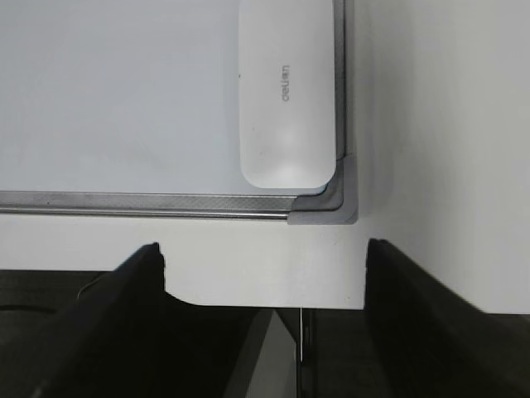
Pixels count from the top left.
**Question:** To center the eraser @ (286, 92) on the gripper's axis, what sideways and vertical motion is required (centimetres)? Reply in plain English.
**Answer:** Move 2.0 cm to the right and 1.4 cm up to align with the eraser @ (286, 92).

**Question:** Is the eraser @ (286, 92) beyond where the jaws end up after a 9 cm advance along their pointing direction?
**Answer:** yep

